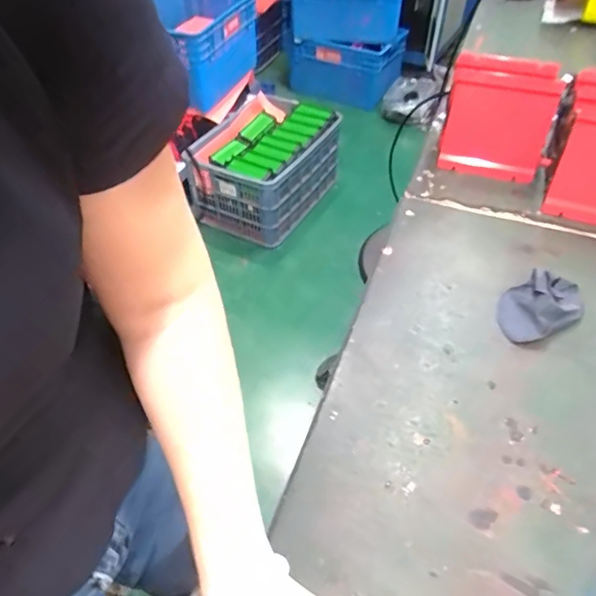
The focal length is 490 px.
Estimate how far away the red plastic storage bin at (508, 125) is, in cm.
87.0
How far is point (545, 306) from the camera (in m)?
0.646
